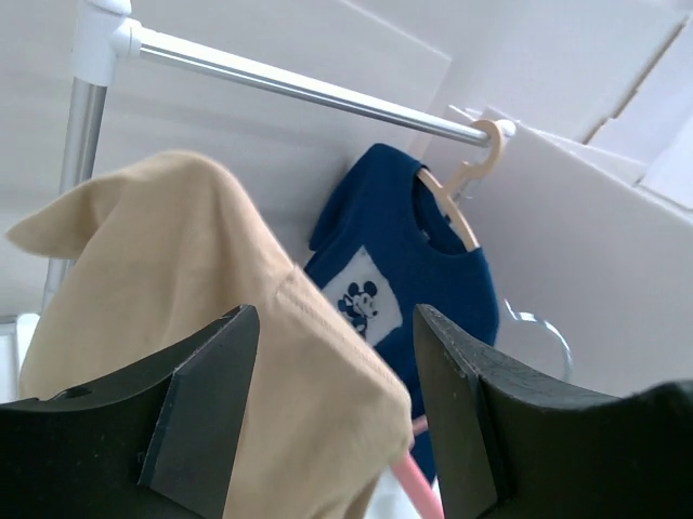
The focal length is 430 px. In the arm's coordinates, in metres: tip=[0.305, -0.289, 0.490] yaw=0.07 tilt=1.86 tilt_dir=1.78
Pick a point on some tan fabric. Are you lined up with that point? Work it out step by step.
Tan fabric: pixel (174, 248)
Spot straight below the gripper: (255, 451)
Offset right in the image ≈ -0.066 m
Offset up in the image ≈ 0.056 m
Image right, in the arm's axes = (cos(yaw), sin(yaw)) = (cos(0.07), sin(0.07)) = (0.998, 0.070)
Image up, in the arm's axes = (-sin(yaw), cos(yaw)) = (-0.070, 0.998)
Move = offset right × image right + offset up × image up = -0.066 × (0.998, 0.070) + 0.056 × (-0.070, 0.998) = (-0.070, 0.051) m
Goal = tip + move = (0.305, -0.289) + (-0.070, 0.051) = (0.235, -0.238) m
Distance to move = √((-0.070)² + 0.051²) = 0.087 m
Lined up (within 0.02 m)? 0.087 ≥ 0.02, so no
